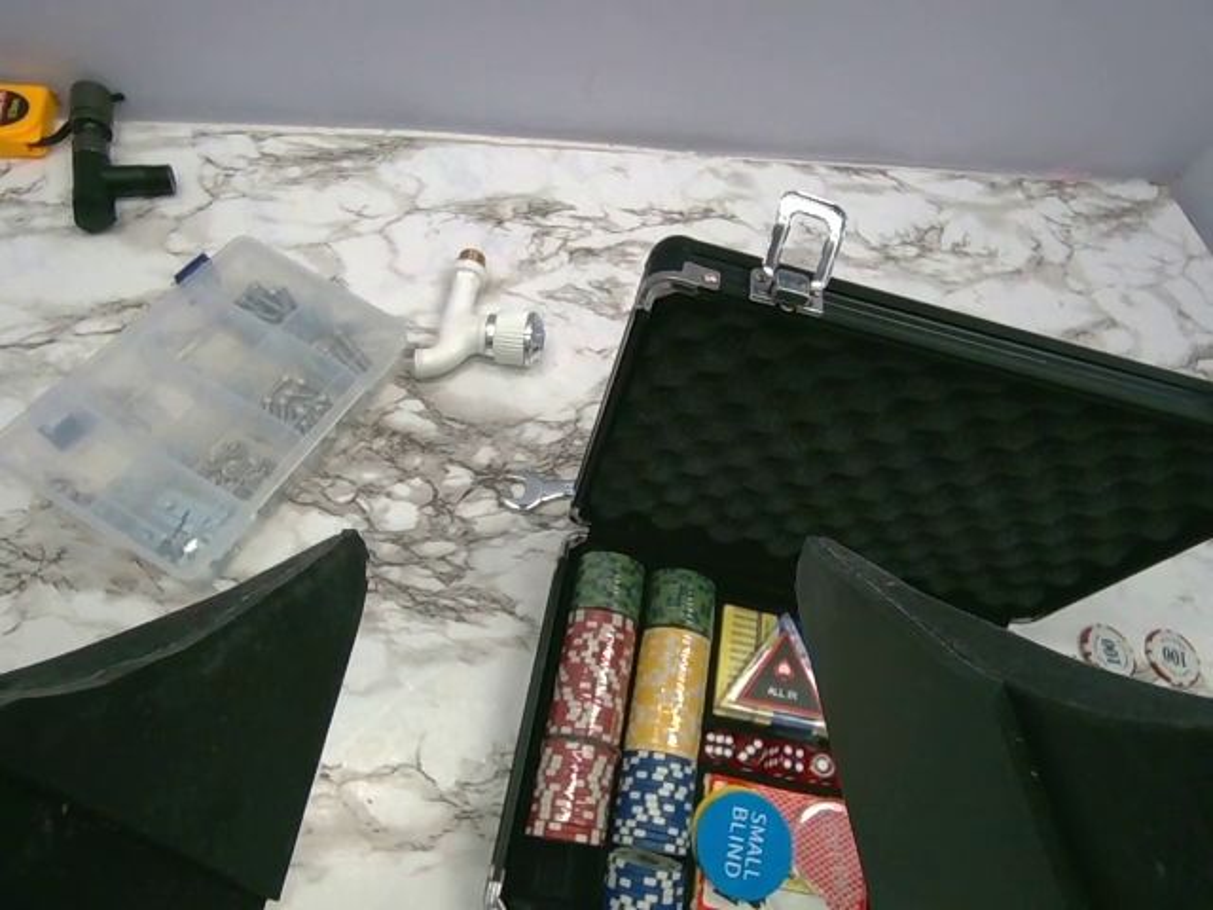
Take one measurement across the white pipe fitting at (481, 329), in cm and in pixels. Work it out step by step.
Real size: about 7.4 cm
Opposite edges: (443, 311), (540, 356)
Size in pixels = sqrt((540 - 443)^2 + (356 - 311)^2) = 107 px
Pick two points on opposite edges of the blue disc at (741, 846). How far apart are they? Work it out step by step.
Real size: about 4.9 cm
Opposite edges: (696, 846), (791, 846)
Size in pixels = 791 - 696 = 95 px
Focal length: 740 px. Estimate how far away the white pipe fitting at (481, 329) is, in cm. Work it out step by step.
Depth = focal length * real size / size in pixels = 740 * 7.4 / 107 = 51.2 cm
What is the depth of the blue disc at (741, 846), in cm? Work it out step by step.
Depth = focal length * real size / size in pixels = 740 * 4.9 / 95 = 38.2 cm
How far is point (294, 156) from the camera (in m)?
0.588
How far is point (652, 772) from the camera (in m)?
0.374
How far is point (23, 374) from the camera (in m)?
0.461
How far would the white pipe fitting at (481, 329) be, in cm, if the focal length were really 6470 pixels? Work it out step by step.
Depth = focal length * real size / size in pixels = 6470 * 7.4 / 107 = 447.5 cm
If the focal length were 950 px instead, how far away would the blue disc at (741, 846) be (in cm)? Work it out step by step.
Depth = focal length * real size / size in pixels = 950 * 4.9 / 95 = 49.0 cm
